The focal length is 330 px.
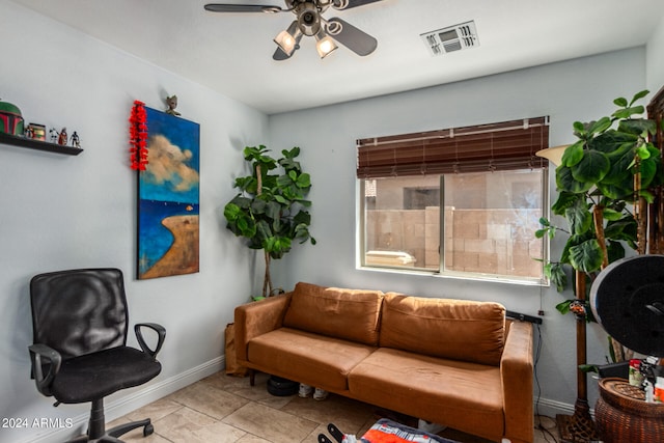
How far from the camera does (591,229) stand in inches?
78.4

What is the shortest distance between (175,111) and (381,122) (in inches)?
72.0

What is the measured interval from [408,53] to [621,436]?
8.15ft

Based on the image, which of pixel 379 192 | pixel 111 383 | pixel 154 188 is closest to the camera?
pixel 111 383

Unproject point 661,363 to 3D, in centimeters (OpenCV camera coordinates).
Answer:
(164, 71, 162)

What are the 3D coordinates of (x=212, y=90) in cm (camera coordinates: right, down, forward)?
(-113, -123, 306)

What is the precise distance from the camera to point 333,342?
8.90 feet

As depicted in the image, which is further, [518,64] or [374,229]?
[374,229]

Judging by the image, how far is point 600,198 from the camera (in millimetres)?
2127

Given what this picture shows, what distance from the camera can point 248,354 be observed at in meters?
2.71

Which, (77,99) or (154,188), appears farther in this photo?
(154,188)

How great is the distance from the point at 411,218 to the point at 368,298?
858 mm

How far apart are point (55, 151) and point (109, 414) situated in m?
1.81

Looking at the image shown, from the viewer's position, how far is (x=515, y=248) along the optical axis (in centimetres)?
265

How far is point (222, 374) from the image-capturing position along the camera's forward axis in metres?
3.07

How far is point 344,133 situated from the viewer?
3.32m

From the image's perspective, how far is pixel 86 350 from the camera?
204cm

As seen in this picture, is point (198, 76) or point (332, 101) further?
point (332, 101)

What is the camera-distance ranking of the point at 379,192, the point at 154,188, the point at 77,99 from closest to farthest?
the point at 77,99 < the point at 154,188 < the point at 379,192

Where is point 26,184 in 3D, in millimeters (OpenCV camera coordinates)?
(-1827, -223, 1945)

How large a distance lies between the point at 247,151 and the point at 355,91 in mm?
1204

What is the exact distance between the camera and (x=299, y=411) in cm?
243

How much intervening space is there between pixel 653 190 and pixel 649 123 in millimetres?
350
